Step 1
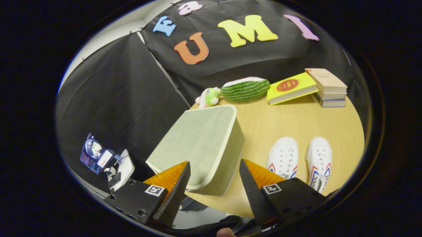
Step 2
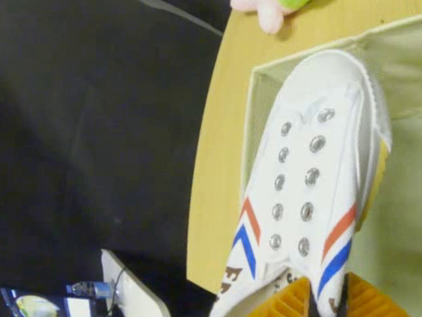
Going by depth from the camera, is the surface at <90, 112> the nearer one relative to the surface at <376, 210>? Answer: No.
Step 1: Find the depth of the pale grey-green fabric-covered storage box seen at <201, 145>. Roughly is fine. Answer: 231 millimetres.
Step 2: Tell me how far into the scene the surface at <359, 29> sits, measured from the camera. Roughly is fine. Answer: 343 millimetres.
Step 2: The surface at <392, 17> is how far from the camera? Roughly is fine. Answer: 305 millimetres.
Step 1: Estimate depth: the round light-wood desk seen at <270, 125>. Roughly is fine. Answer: 382 millimetres.
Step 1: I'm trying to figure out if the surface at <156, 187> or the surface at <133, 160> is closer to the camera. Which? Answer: The surface at <156, 187>.
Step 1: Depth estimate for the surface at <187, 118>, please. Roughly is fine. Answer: 348 millimetres.
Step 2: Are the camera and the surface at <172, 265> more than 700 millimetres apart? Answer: Yes.
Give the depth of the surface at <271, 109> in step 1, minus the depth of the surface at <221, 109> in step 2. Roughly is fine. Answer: -112 millimetres.
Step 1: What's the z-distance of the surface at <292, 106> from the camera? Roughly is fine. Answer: 398 millimetres.
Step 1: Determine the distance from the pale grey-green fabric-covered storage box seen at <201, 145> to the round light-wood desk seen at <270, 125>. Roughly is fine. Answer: 297 millimetres.
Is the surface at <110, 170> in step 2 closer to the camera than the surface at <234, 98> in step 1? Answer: No.
